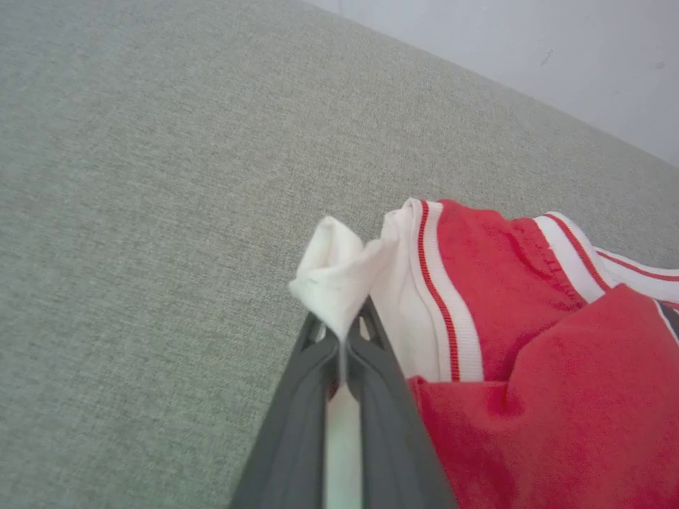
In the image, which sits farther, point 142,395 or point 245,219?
point 245,219

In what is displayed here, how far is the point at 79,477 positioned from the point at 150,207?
3.66 inches

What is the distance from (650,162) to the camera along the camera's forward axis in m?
0.301

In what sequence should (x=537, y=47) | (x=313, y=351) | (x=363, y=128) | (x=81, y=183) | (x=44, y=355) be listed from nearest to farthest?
(x=313, y=351)
(x=44, y=355)
(x=81, y=183)
(x=363, y=128)
(x=537, y=47)

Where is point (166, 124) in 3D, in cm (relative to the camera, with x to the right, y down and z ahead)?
(-8.2, -6.2, 16.8)

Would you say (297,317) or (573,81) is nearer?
(297,317)

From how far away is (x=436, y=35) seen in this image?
1.386 ft

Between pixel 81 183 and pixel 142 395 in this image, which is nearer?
pixel 142 395

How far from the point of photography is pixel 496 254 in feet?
0.533

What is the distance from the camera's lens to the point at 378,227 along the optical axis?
16.2 cm

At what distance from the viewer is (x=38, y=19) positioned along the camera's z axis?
19.2 cm

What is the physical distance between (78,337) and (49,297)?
0.059ft

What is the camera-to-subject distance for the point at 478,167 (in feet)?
0.677

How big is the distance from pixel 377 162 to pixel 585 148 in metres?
0.201

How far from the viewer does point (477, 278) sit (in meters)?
0.152

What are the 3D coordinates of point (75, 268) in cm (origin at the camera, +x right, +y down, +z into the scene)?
(-9.3, 0.5, 12.6)

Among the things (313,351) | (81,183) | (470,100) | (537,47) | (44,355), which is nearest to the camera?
(313,351)

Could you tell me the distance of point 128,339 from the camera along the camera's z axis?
0.119m

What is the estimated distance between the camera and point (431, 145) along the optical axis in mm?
207

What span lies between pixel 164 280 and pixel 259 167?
67 millimetres

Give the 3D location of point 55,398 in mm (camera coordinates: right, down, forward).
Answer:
(-86, 44, 108)

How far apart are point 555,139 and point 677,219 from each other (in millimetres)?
110

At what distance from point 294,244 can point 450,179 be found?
3.95 inches
